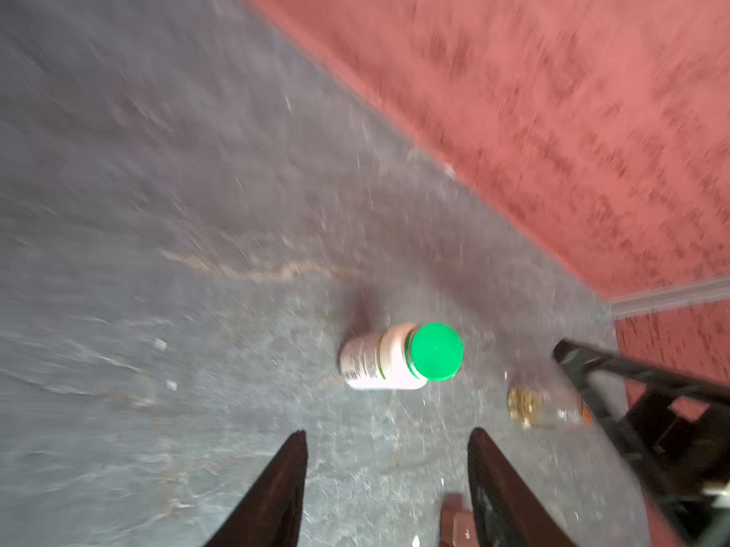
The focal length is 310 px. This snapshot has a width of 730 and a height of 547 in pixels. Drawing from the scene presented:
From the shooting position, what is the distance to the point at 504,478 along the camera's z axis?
7.1cm

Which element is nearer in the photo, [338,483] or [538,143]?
[338,483]

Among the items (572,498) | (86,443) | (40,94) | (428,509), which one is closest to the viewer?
(86,443)

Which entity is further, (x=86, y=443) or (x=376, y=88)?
(x=376, y=88)

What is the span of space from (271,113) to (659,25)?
1.437 ft

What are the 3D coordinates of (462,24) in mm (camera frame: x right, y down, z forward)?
(119, -281, 361)

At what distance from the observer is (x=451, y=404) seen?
1.240ft

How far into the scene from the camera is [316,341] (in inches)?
12.14

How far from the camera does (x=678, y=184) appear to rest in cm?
45.8

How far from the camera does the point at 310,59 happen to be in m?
0.413

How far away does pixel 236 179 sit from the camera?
31.0 centimetres

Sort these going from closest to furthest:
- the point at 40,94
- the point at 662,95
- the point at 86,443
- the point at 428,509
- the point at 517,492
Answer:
the point at 517,492 < the point at 86,443 < the point at 40,94 < the point at 428,509 < the point at 662,95

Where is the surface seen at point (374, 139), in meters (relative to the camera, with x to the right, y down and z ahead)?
(0.016, -0.179, 0.438)

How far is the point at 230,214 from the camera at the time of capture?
29.8cm

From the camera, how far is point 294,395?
0.928ft

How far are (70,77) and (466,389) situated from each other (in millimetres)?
485

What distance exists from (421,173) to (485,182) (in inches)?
6.06

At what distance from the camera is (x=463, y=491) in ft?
1.153

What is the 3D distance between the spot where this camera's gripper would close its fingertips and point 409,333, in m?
0.150

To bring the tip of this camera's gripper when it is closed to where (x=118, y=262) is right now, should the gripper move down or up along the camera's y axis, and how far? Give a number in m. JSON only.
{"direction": "up", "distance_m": 0.058}

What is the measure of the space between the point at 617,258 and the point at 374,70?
63.0cm

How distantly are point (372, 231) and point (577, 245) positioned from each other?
0.516m

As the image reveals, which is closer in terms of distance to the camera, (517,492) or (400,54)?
(517,492)

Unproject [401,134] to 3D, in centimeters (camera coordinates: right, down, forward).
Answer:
(5.8, -20.2, 47.4)

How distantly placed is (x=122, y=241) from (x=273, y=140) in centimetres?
17.2

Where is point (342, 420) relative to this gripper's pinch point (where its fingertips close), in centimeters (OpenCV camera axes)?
(-2.7, 8.1, 20.5)

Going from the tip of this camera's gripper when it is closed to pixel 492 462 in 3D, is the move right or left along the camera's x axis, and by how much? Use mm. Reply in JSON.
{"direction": "right", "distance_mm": 26}
